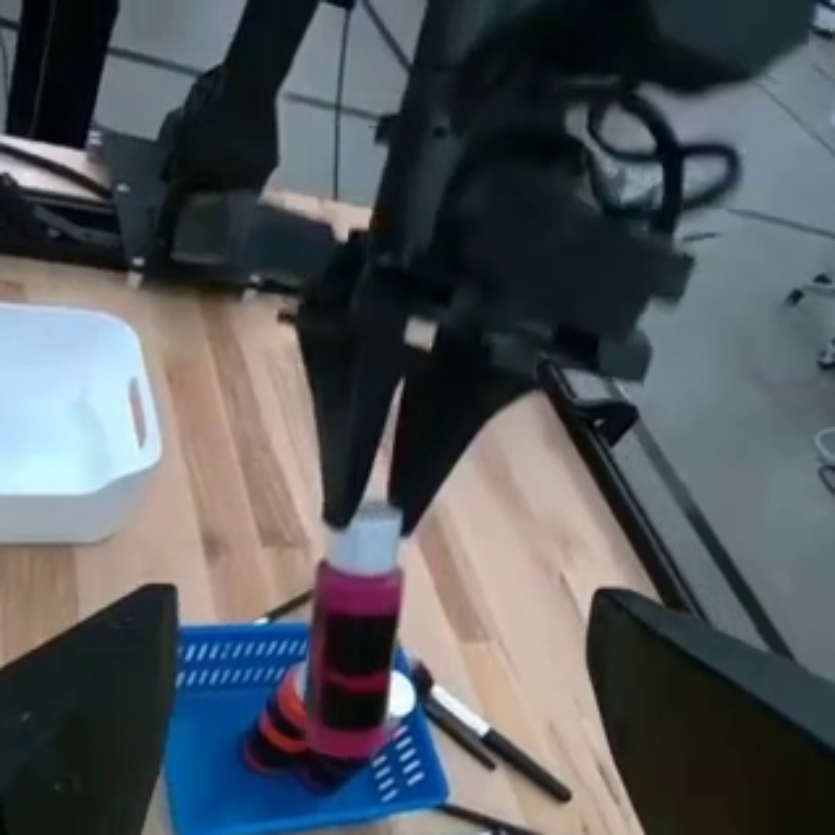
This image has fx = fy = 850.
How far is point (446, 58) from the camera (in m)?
0.271
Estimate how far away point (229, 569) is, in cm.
58.1
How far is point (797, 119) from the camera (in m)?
5.132
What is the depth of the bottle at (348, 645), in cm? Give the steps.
Actual size ≈ 3.1 cm
Edge pixels: (309, 642), (393, 650)
Size in the image = √((393 - 309)² + (650 - 642)²) = 84 px
Distance = focal length · actual size / size in the image = 850 · 3.1 / 84 = 31.4 cm
